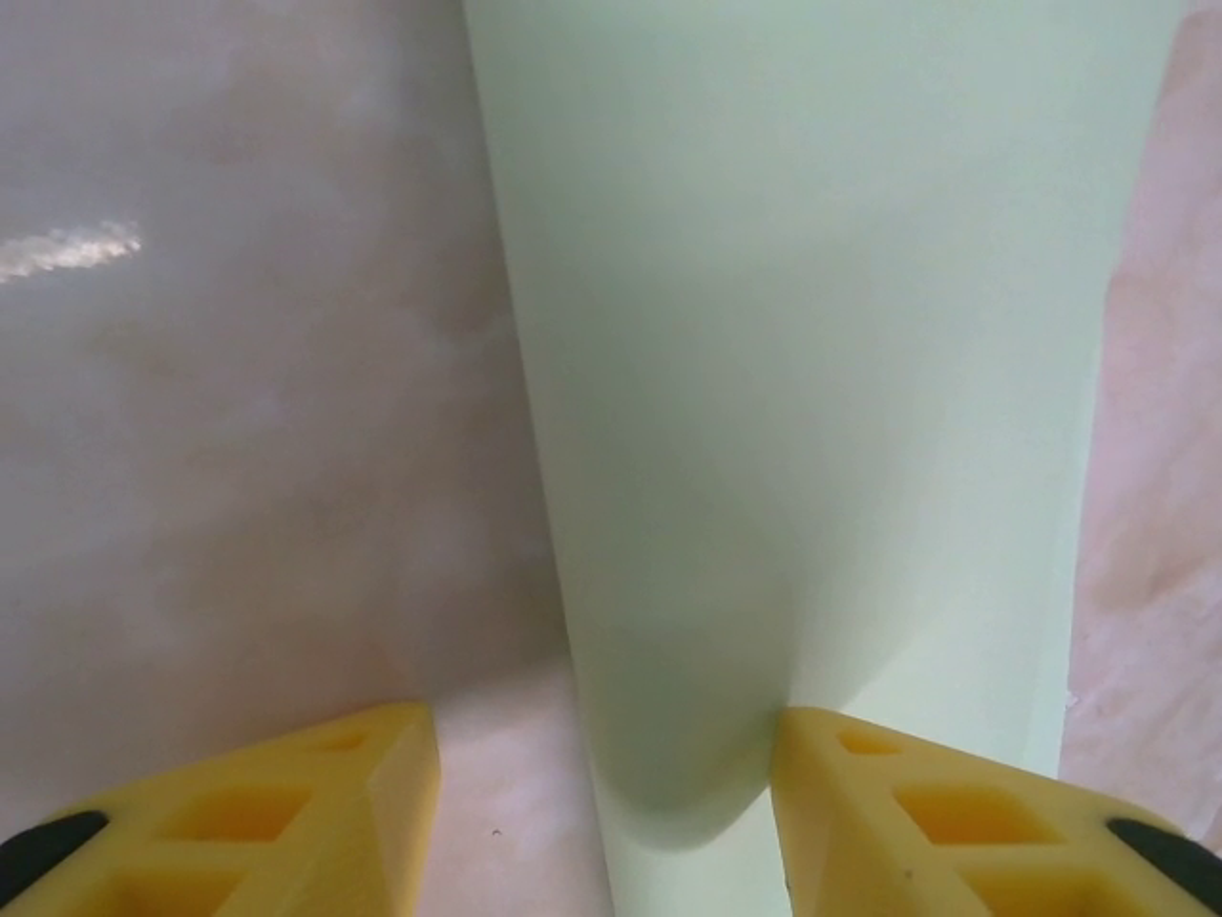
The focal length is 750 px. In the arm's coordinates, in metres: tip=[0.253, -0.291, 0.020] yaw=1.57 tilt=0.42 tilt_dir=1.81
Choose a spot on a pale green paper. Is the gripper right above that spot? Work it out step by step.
Pale green paper: at (812, 230)
Spot straight below the gripper: (585, 707)
Error right in the image ≈ 0.028 m
Error up in the image ≈ 0.060 m
Image right, in the arm's axes = (cos(yaw), sin(yaw)) = (cos(1.57), sin(1.57)) = (0.001, 1.000)
Image up, in the arm's axes = (-sin(yaw), cos(yaw)) = (-1.000, 0.001)
Move = error right · image right + error up · image up = 0.028 · (0.001, 1.000) + 0.060 · (-1.000, 0.001) = (-0.060, 0.028) m
Goal = tip + move = (0.253, -0.291) + (-0.060, 0.028) = (0.193, -0.263) m
Distance to move = √((-0.060)² + 0.028²) = 0.066 m
Lined up (within 0.02 m)? 0.066 ≥ 0.02, so no
